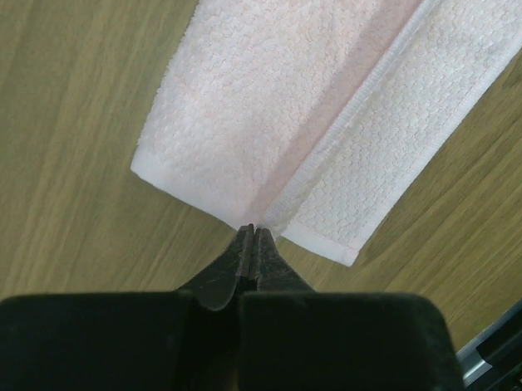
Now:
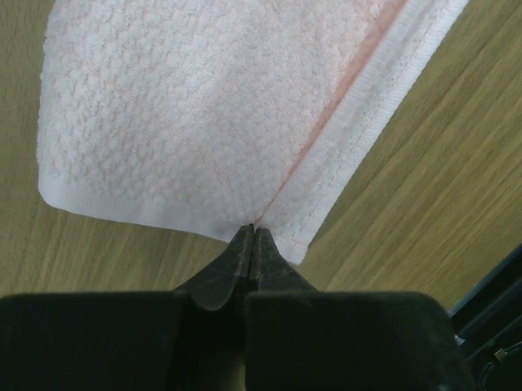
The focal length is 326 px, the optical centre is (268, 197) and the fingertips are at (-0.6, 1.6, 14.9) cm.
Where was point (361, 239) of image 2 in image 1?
[408, 262]
